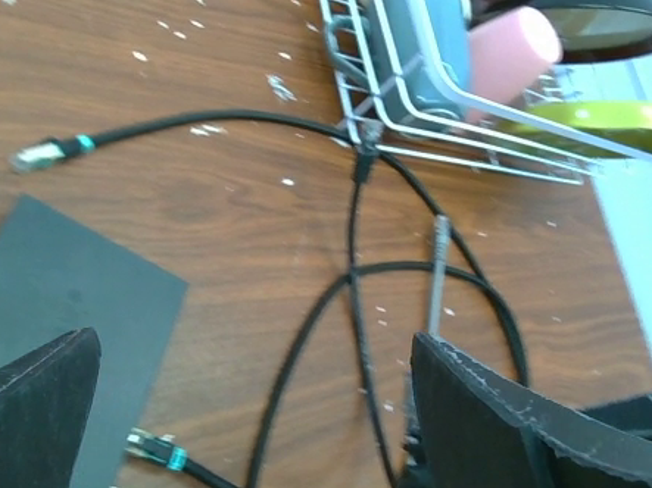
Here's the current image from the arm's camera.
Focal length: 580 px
Prompt: So how far away from us is the point at 175,219 in this picture? Tell me briefly.
Response: The point at 175,219 sits about 13.9in away.

Prompt: If I'm looking through this camera, how far away is the point at 402,328? Tell me briefly.
Response: The point at 402,328 sits about 17.7in away.

Prompt: Quick one: depth of the point at 41,190? Tell me briefly.
Response: It's 12.0in away.

Prompt: depth of the point at 479,225
Tell me briefly.
Response: Looks like 22.5in.

Prompt: From the camera, how far is the point at 118,162? Tell me briefly.
Response: I'd say 13.4in.

